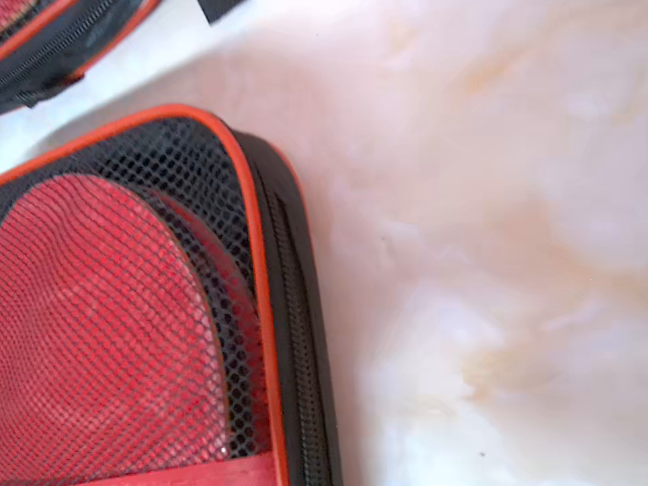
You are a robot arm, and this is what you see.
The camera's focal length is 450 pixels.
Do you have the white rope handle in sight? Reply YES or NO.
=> NO
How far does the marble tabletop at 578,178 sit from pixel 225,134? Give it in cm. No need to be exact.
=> approximately 9 cm
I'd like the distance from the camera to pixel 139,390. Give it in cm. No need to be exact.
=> approximately 13 cm
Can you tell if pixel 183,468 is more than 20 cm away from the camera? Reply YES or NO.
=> NO
